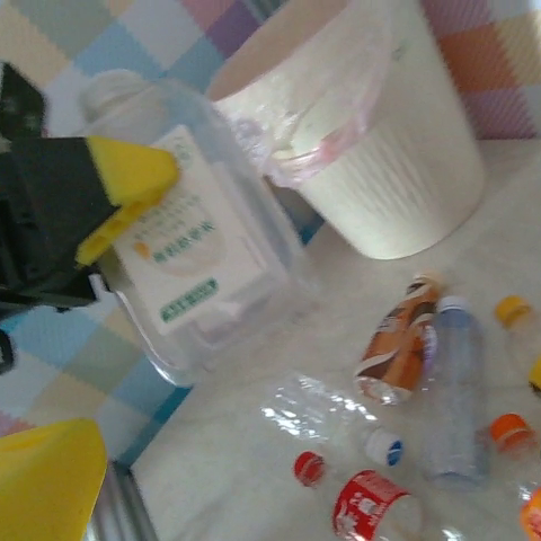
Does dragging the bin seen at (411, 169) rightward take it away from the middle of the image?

yes

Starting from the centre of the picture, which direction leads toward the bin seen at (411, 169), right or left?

right

